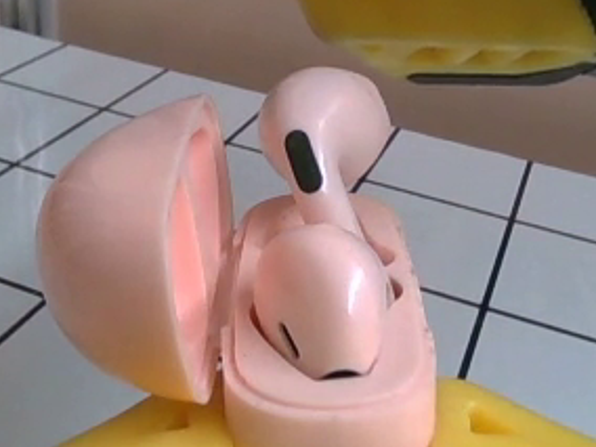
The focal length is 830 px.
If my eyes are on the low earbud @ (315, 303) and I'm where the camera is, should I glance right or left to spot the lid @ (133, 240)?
left
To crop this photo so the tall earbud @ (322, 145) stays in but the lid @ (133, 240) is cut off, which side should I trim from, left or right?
left
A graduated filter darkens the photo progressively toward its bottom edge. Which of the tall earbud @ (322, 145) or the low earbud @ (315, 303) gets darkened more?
the low earbud
